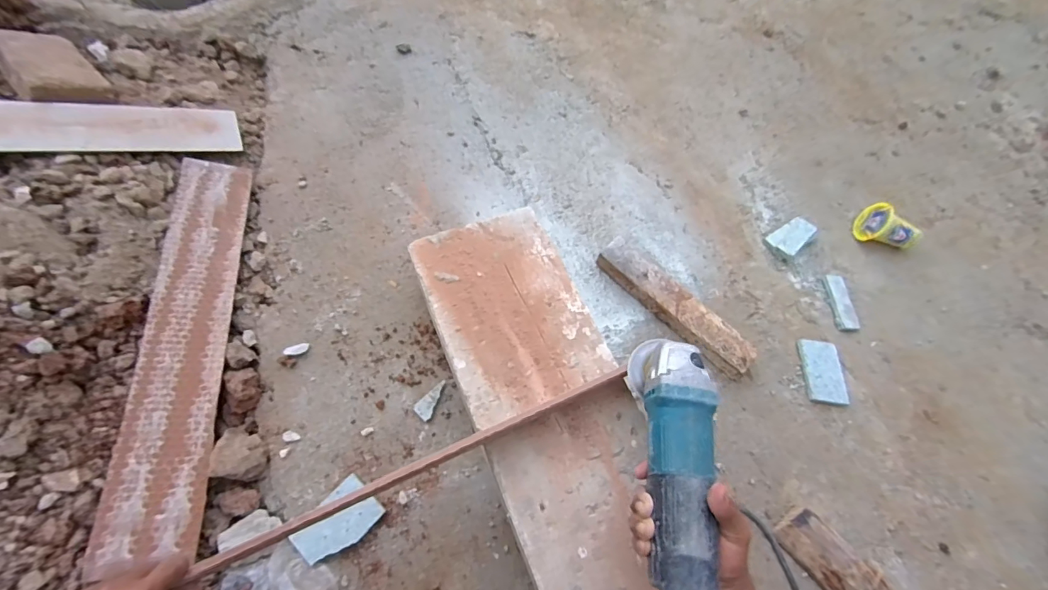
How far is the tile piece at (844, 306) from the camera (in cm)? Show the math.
Opposite edges: (830, 274), (850, 331)
Real size ≈ 10.3 cm
Apparent size = √((850 − 830)² + (331 − 274)²) = 60 px
Focal length ≈ 450 px
Depth = focal length × real size ÷ apparent size = 450 × 10.3 ÷ 60 = 77.2 cm
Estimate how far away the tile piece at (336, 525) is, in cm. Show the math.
Opposite edges: (307, 563), (374, 497)
Real size ≈ 11.8 cm
Apparent size = √((374 − 307)² + (563 − 497)²) = 94 px
Depth = focal length × real size ÷ apparent size = 450 × 11.8 ÷ 94 = 56.5 cm
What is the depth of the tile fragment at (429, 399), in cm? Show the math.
Opposite edges: (443, 380), (424, 422)
Real size ≈ 6.7 cm
Apparent size = √((443 − 424)² + (422 − 380)²) = 46 px
Depth = focal length × real size ÷ apparent size = 450 × 6.7 ÷ 46 = 65.5 cm
